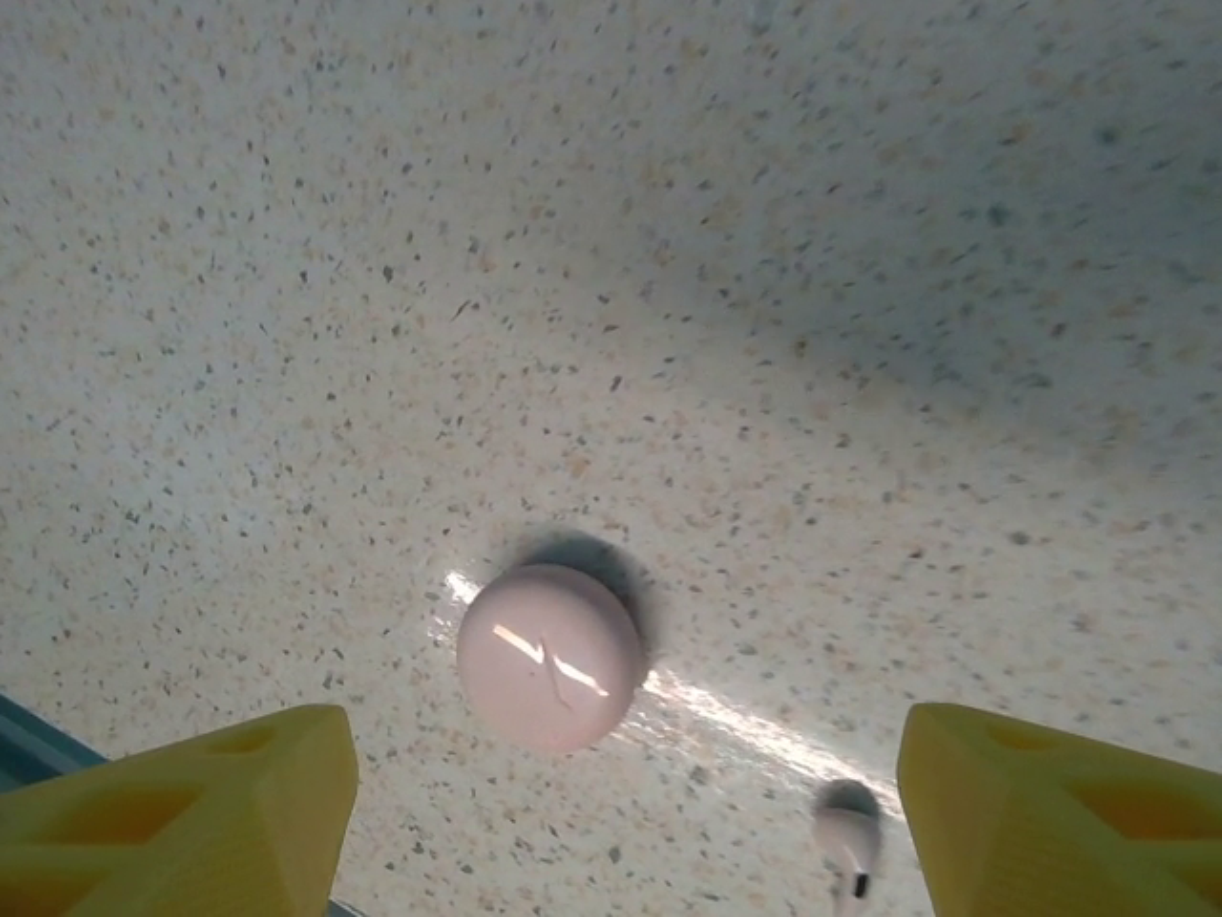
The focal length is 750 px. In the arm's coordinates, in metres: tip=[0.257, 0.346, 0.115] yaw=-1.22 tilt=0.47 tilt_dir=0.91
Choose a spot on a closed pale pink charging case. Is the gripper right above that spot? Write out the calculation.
Closed pale pink charging case: at (550, 656)
Going straight down, the gripper lands at: (725, 574)
Gap right in the image ≈ -0.041 m
Gap up in the image ≈ -0.020 m
Image right, in the arm's axes = (cos(yaw), sin(yaw)) = (cos(-1.22), sin(-1.22)) = (0.344, -0.939)
Image up, in the arm's axes = (-sin(yaw), cos(yaw)) = (0.939, 0.344)
Move = gap right × image right + gap up × image up = -0.041 × (0.344, -0.939) + (-0.020) × (0.939, 0.344) = (-0.033, 0.032) m
New position = tip + move = (0.257, 0.346) + (-0.033, 0.032) = (0.224, 0.378) m
Distance to move = √((-0.033)² + 0.032²) = 0.046 m
Lined up (within 0.02 m)? 0.046 ≥ 0.02, so no
